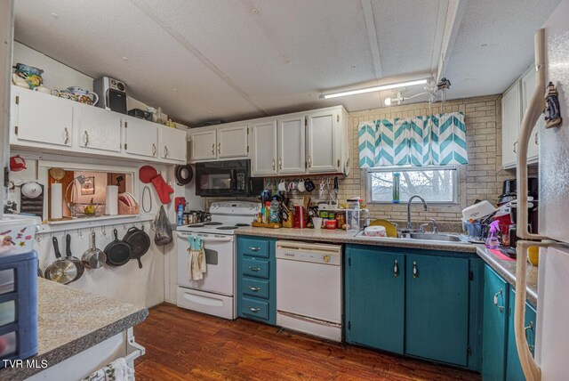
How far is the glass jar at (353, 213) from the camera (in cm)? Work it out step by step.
Edges: (353, 198), (353, 232)
True span ≈ 34.9 cm
Apparent span = 232 − 198 = 34 px
Focal length ≈ 260 px
Distance from the camera = focal length × true span ÷ apparent span = 260 × 34.9 ÷ 34 = 266.9 cm
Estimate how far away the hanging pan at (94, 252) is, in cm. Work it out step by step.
Edges: (93, 231), (93, 269)
True span ≈ 37.1 cm
Apparent span = 269 − 231 = 38 px
Distance from the camera = focal length × true span ÷ apparent span = 260 × 37.1 ÷ 38 = 253.8 cm
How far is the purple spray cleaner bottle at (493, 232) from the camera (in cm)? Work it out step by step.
Edges: (492, 221), (492, 248)
True span ≈ 19.8 cm
Apparent span = 248 − 221 = 27 px
Distance from the camera = focal length × true span ÷ apparent span = 260 × 19.8 ÷ 27 = 190.7 cm
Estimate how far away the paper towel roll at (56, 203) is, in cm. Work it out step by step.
Edges: (56, 182), (56, 219)
True span ≈ 33.7 cm
Apparent span = 219 − 182 = 37 px
Distance from the camera = focal length × true span ÷ apparent span = 260 × 33.7 ÷ 37 = 236.8 cm
